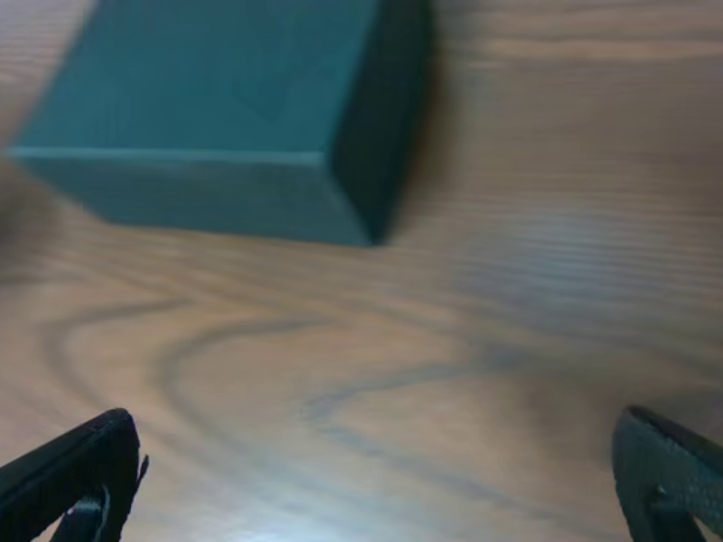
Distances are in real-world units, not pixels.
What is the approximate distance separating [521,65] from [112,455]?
29.9 cm

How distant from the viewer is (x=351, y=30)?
0.23 meters

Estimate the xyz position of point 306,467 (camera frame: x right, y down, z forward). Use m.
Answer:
(-0.026, 0.094, 0.234)

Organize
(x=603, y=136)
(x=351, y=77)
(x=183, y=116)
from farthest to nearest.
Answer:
(x=603, y=136), (x=183, y=116), (x=351, y=77)

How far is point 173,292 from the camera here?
30.1cm

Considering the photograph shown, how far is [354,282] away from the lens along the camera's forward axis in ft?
0.88

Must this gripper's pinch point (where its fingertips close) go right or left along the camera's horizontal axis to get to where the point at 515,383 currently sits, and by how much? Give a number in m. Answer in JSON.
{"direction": "right", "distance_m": 0.070}

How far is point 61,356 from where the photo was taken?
1.004ft

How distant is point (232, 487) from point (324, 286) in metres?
0.11

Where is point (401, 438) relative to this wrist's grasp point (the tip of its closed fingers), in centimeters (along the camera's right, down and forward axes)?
(1.8, 4.3, 13.1)

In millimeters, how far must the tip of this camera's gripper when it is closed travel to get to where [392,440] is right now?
140

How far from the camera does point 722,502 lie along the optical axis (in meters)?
0.07

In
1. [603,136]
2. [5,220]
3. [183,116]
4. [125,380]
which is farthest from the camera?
[5,220]

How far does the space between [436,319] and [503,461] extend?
72 mm

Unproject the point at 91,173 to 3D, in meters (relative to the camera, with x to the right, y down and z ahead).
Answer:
(-0.149, -0.054, 0.269)

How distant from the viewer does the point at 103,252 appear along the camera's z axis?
333mm

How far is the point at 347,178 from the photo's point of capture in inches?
8.77

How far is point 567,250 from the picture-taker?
0.24 m

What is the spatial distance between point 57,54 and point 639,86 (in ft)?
1.60

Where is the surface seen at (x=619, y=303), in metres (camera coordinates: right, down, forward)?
(0.120, 0.015, 0.223)

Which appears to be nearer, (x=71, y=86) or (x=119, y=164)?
(x=119, y=164)

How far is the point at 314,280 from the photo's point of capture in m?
0.28

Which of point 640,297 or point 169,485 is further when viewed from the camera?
point 169,485

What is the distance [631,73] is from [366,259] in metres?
0.18

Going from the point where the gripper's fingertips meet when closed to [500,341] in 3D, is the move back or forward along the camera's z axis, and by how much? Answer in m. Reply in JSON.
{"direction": "forward", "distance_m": 0.137}

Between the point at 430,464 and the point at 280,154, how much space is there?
0.15 meters

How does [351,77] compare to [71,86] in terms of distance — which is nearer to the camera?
[351,77]
